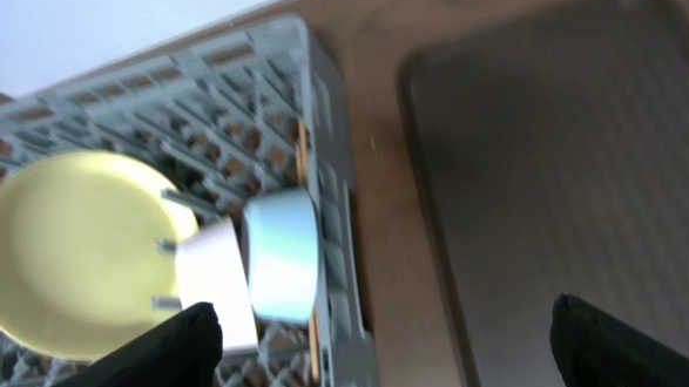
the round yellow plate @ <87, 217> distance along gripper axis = 23 centimetres
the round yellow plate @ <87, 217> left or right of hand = Left
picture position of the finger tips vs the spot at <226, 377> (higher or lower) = Higher
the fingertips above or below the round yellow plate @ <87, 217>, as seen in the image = Below
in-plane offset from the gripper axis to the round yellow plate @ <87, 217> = 28 centimetres left, then 11 centimetres down
